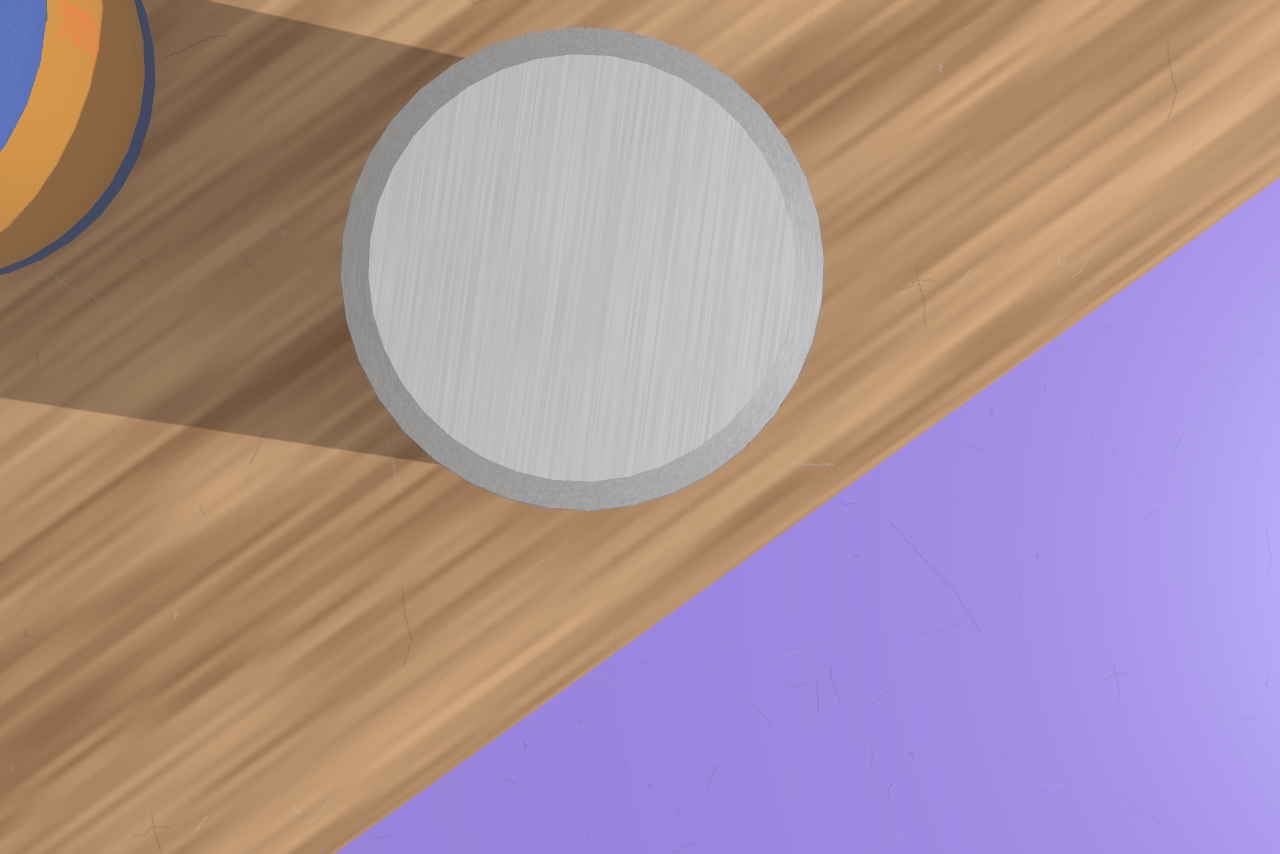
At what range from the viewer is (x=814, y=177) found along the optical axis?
2.101 feet

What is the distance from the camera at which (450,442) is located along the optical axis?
519mm

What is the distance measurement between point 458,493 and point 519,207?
0.130 meters

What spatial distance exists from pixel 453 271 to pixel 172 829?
16.1 cm

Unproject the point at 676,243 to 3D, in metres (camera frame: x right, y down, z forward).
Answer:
(0.005, -0.025, 0.518)

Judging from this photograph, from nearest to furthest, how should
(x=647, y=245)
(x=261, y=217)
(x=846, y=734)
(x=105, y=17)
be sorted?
(x=647, y=245)
(x=105, y=17)
(x=261, y=217)
(x=846, y=734)

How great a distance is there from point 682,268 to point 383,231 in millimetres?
41

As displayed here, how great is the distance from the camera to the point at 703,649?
154.4cm

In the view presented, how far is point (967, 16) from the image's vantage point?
64.0 centimetres

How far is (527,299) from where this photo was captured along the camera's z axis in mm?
518

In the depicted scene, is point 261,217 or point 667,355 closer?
point 667,355

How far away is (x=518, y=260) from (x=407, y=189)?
1.8 cm

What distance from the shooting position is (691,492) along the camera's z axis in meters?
0.641

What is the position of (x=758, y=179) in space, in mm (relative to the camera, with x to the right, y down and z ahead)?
(16, -34, 518)

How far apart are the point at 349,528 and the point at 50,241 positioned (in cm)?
6.9

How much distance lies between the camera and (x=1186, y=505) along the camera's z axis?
1544mm

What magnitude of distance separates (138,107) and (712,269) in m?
0.141

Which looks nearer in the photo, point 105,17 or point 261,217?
point 105,17

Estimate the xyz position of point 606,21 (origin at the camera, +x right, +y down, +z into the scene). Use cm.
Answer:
(-0.6, -6.8, 64.0)

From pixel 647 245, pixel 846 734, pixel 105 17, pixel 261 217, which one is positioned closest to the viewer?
pixel 647 245

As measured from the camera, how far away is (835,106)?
64.0cm

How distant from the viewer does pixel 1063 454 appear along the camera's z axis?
1.543 metres

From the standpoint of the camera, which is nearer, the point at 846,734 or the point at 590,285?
the point at 590,285
